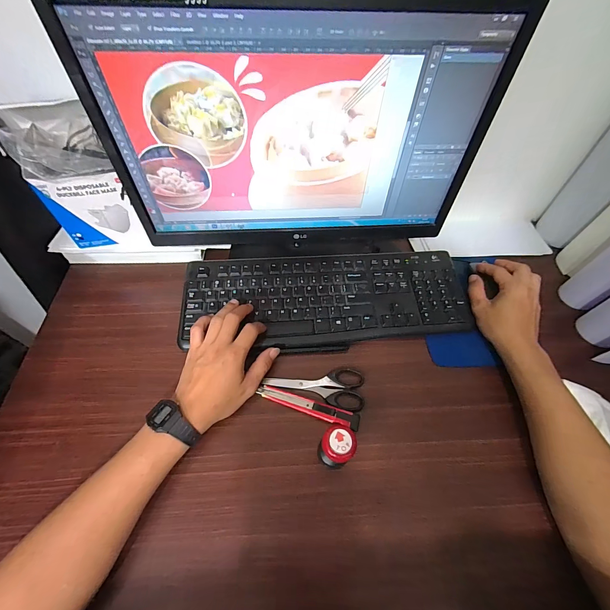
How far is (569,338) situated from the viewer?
482 millimetres

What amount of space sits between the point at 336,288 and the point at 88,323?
0.376 m

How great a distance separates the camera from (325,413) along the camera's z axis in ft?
1.251

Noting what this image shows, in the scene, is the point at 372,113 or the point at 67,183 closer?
the point at 372,113

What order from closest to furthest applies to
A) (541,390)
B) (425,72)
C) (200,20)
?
1. (200,20)
2. (425,72)
3. (541,390)

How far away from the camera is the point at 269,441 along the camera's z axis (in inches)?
14.68

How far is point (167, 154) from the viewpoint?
34.2 centimetres

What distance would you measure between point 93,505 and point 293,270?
0.366 metres

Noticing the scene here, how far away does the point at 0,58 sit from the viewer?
0.346 m

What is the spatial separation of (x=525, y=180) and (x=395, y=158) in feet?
1.108

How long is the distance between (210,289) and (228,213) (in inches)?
4.72

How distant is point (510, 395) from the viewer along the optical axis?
1.325 feet

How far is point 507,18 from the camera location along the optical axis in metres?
0.269

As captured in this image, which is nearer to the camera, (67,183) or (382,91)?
(382,91)

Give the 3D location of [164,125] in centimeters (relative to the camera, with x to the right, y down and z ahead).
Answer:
(-15.0, -19.1, 31.8)

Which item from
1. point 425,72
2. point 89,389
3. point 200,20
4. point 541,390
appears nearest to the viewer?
point 200,20

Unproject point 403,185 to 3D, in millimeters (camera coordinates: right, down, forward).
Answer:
(132, -159, 396)

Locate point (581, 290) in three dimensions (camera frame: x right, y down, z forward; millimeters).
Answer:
(446, -23, 481)

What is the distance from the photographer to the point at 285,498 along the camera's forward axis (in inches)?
13.79

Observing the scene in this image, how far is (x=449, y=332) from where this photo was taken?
1.474 feet

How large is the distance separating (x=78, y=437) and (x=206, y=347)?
0.197 metres

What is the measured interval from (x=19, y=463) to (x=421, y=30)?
0.631 m

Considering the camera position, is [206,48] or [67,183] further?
[67,183]
